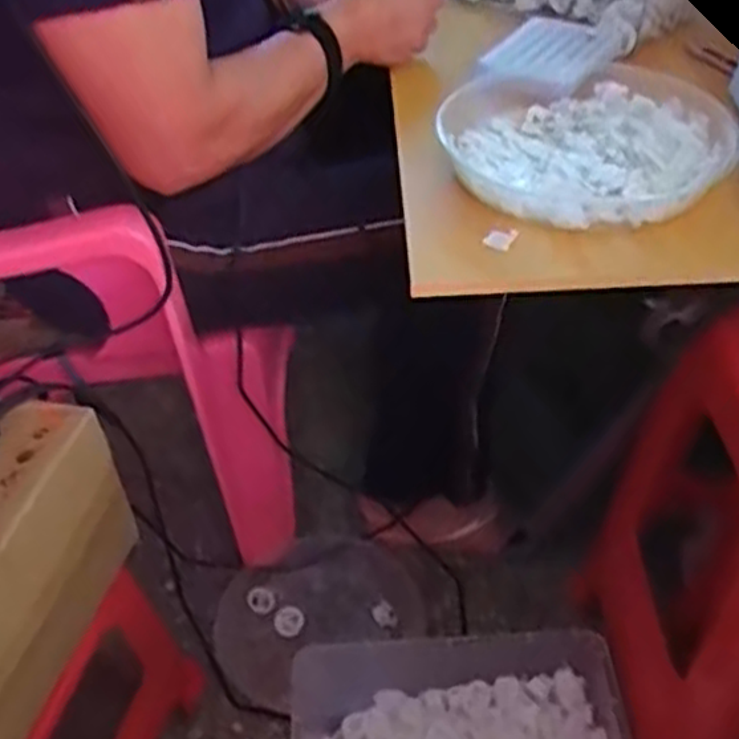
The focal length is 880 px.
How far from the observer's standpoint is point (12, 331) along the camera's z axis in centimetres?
132.8

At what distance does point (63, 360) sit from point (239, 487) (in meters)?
0.289

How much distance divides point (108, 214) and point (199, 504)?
63.5cm

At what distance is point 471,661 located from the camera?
0.950 metres

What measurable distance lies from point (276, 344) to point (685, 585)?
0.636 metres

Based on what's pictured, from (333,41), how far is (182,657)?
77.3cm

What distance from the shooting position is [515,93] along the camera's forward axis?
2.989ft

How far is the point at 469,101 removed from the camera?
88.9 cm

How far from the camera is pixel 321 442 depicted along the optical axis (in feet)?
4.960

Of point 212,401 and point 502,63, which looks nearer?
point 502,63

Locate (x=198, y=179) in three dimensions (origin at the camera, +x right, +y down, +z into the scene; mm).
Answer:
(-172, -191, 889)

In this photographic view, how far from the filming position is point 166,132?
2.572 ft

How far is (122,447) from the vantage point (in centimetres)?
106.8

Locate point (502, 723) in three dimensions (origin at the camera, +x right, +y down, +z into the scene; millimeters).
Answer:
(140, 373, 915)

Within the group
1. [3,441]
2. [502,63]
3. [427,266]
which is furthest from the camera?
[502,63]

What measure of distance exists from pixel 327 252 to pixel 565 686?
571 mm

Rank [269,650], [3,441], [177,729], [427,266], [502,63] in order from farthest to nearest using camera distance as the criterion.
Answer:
[269,650], [177,729], [502,63], [3,441], [427,266]

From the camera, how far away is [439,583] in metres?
1.171

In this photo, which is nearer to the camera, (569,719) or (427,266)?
(427,266)

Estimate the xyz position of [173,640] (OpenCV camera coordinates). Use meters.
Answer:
(-0.255, 0.352, 1.140)

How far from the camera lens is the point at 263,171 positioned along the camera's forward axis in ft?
3.190

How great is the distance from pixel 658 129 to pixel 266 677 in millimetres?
807

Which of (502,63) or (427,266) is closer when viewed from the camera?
(427,266)
